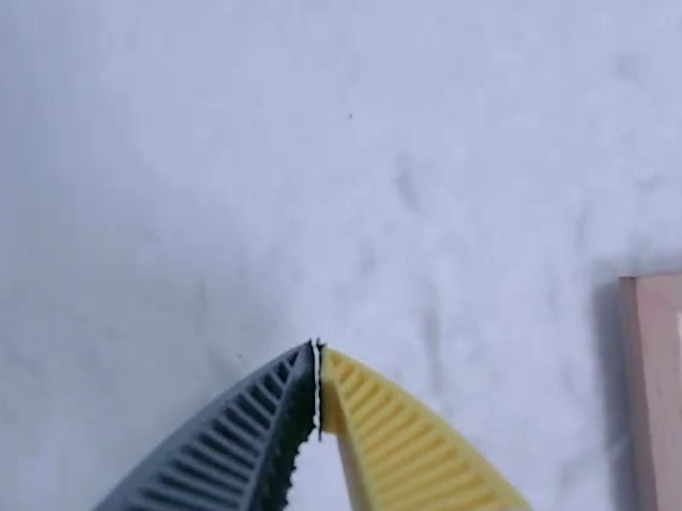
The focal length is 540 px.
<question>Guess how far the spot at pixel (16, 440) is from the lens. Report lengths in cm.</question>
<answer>15.4 centimeters.</answer>
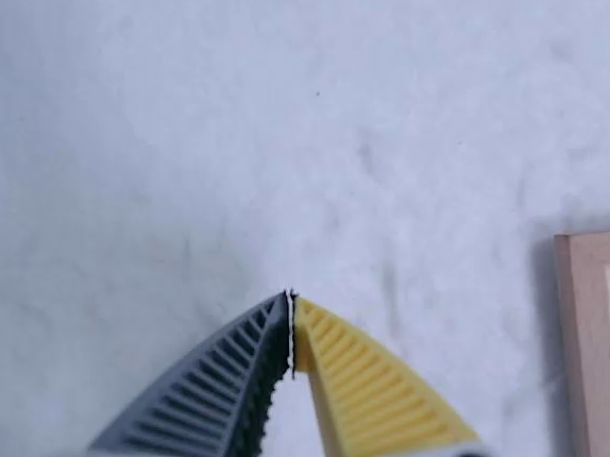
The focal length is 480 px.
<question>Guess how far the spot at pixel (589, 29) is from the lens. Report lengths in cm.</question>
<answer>14.9 centimeters.</answer>
